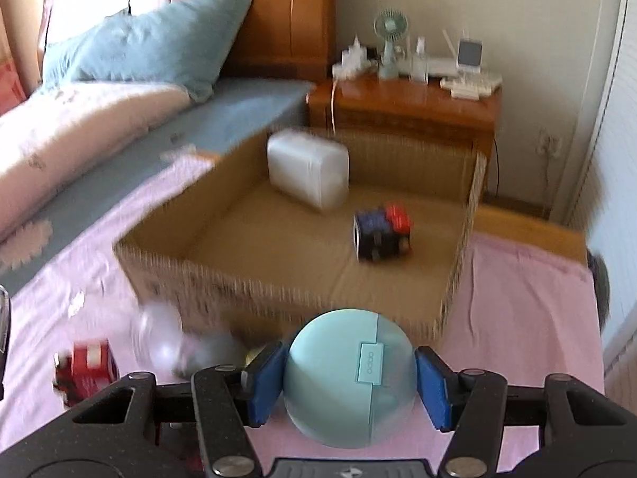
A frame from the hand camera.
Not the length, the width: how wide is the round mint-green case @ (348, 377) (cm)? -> 4.2
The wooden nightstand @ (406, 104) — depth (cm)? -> 87.7
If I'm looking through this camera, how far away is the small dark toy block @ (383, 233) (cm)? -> 32.2
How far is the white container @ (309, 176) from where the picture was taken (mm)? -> 385
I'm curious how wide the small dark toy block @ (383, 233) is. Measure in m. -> 0.049
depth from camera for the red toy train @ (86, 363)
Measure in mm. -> 217
